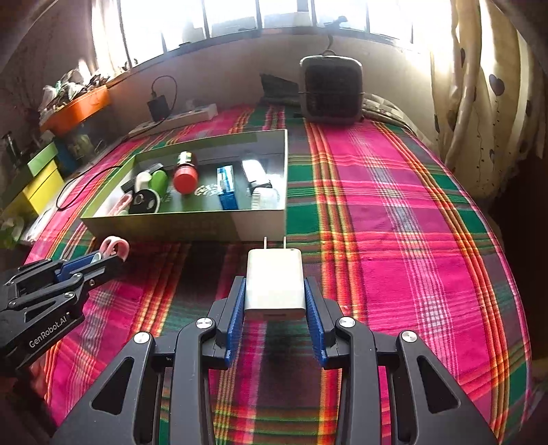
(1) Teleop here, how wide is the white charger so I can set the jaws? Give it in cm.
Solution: roughly 3.1 cm
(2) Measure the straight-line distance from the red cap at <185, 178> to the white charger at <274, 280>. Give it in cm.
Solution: Just about 16.0 cm.
